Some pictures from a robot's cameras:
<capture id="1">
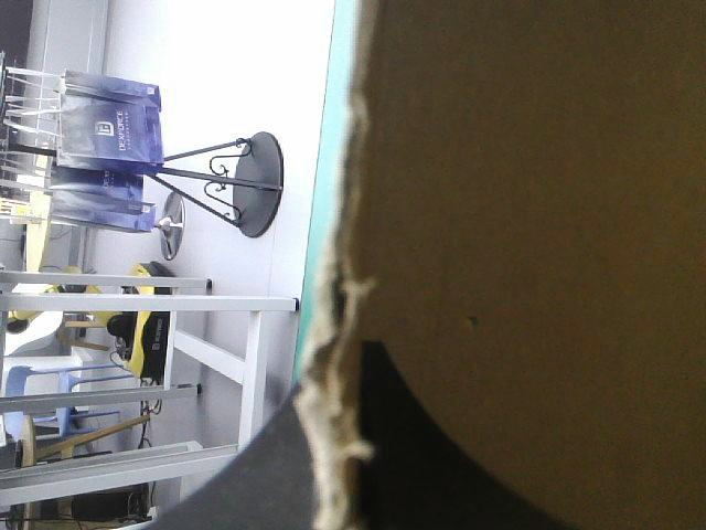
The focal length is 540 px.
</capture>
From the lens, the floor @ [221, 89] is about 2.85m away.
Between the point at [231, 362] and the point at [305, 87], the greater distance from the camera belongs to the point at [231, 362].
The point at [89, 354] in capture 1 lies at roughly 3.71m from the camera.
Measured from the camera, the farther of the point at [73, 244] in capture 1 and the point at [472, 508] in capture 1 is the point at [73, 244] in capture 1.
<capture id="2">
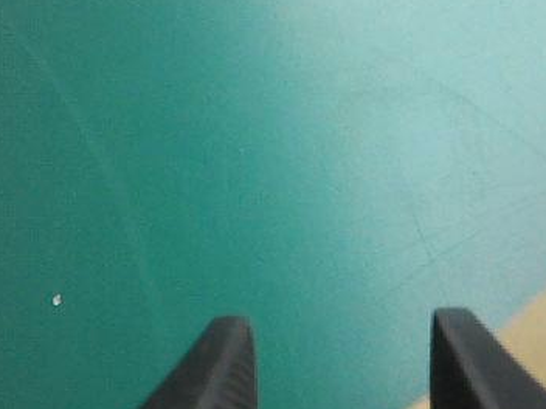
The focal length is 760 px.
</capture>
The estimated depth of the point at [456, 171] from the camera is 0.43m.
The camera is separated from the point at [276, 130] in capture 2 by 0.47m.
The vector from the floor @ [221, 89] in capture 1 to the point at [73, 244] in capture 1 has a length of 2.07m.
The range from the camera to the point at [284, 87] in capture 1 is 2.31m.
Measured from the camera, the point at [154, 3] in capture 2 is 0.54m away.
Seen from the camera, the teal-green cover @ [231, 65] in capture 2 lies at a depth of 0.50m.
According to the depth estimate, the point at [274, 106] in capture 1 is 2.37m from the camera.
